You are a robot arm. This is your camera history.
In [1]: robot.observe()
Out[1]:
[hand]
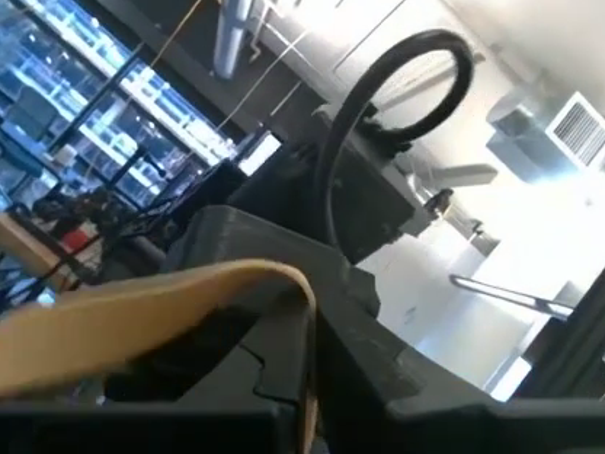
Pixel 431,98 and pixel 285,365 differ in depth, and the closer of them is pixel 285,365.
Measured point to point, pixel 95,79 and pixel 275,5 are 1.8 m apart.
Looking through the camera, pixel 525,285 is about 3.9 m away.
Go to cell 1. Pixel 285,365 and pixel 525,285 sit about 4.3 m from each other.
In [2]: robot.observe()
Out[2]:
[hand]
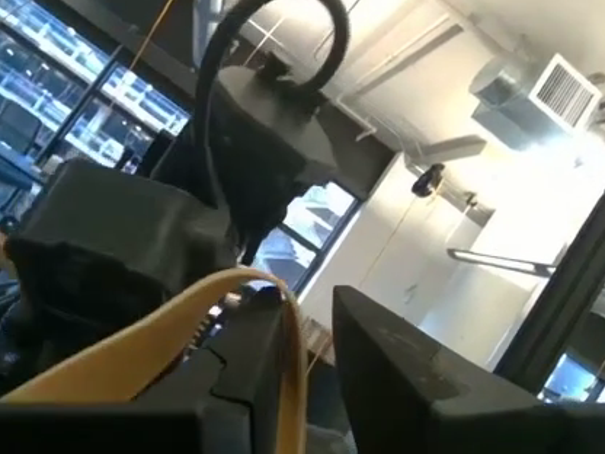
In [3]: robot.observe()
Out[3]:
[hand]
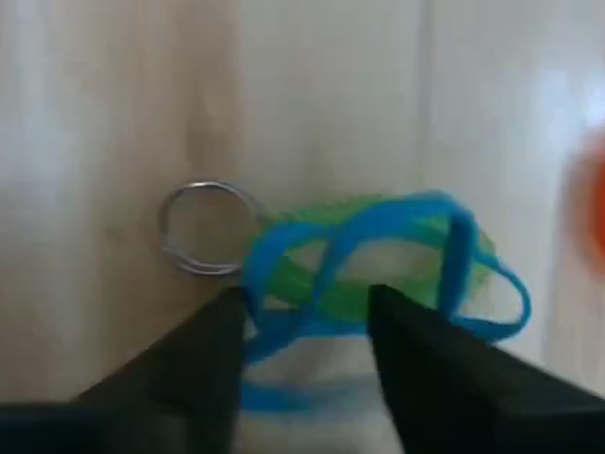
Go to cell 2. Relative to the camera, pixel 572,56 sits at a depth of 2.7 m.
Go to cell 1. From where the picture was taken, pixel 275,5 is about 3.9 m away.
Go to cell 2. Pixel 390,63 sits 3.7 m from the camera.
